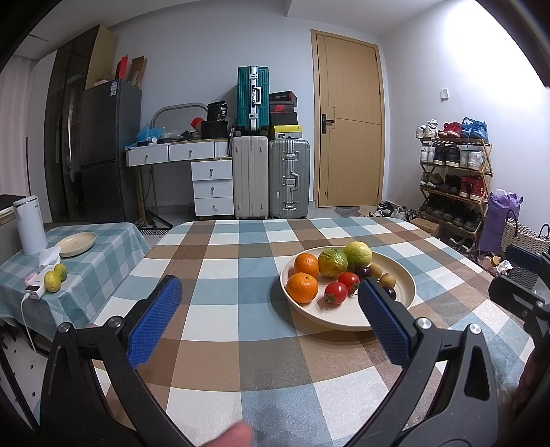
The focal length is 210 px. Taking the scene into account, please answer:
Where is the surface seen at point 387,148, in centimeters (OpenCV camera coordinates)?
(148.9, -84.3, 227.8)

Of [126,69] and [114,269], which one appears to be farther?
[126,69]

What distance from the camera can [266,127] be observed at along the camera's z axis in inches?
67.72

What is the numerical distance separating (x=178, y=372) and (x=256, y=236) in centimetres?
35.7

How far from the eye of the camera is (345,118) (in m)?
2.14

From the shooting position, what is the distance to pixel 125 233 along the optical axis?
2.352 feet

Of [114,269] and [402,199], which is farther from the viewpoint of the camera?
[402,199]

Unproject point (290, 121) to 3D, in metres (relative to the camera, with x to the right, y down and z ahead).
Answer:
(0.187, -0.837, 1.767)

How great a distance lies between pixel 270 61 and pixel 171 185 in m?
1.72

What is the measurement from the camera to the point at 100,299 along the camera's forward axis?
46.3cm

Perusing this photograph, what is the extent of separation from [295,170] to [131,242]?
135.9cm

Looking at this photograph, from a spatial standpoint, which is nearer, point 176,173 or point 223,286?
point 223,286

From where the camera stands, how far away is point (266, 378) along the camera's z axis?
0.502 ft

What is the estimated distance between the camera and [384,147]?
2275 millimetres

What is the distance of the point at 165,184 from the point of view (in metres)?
2.07

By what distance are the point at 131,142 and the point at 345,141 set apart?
7.589ft

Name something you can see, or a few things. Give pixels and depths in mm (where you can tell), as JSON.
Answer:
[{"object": "white kettle", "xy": [30, 225]}, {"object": "wicker basket", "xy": [523, 237]}, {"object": "wooden shoe rack", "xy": [453, 178]}, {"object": "small checked side table", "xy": [103, 248], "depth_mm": 563}, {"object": "purple bag", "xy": [498, 220]}]

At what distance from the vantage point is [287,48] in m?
1.82
